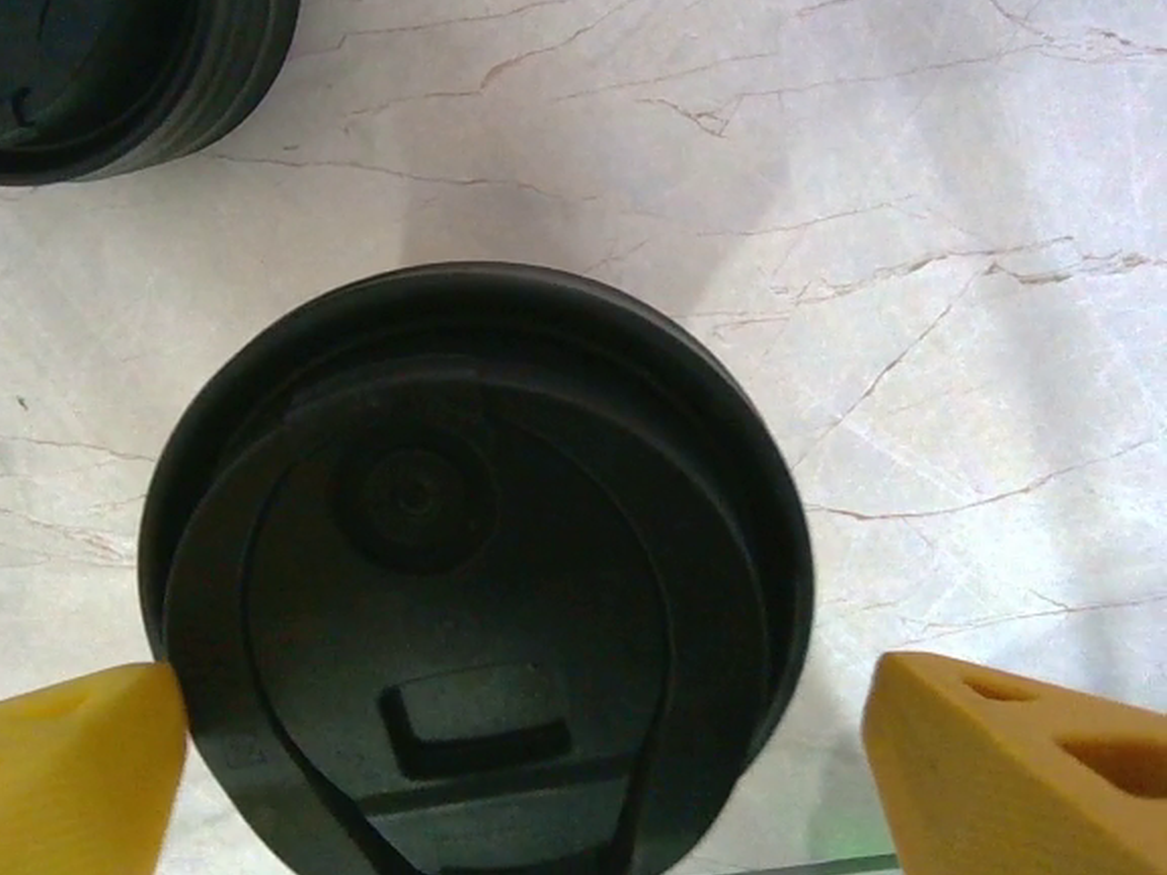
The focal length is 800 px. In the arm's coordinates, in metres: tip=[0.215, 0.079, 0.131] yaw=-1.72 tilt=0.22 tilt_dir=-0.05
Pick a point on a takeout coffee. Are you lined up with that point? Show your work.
Takeout coffee: at (479, 586)
Where the gripper would land: (522, 704)
Offset right in the picture: about -0.004 m
Offset up in the picture: about 0.020 m
Picture right, in the arm's axes = (cos(yaw), sin(yaw)) = (cos(-1.72), sin(-1.72)) = (-0.149, -0.989)
Picture up, in the arm's axes = (-sin(yaw), cos(yaw)) = (0.989, -0.149)
Move = offset right * picture right + offset up * picture up = -0.004 * (-0.149, -0.989) + 0.020 * (0.989, -0.149) = (0.020, 0.001) m
Goal = tip + move = (0.215, 0.079) + (0.020, 0.001) = (0.235, 0.080) m
Length of the move = sqrt(0.020^2 + 0.001^2) = 0.02002 m
Lined up (within 0.02 m)? 0.02002 >= 0.02, so no
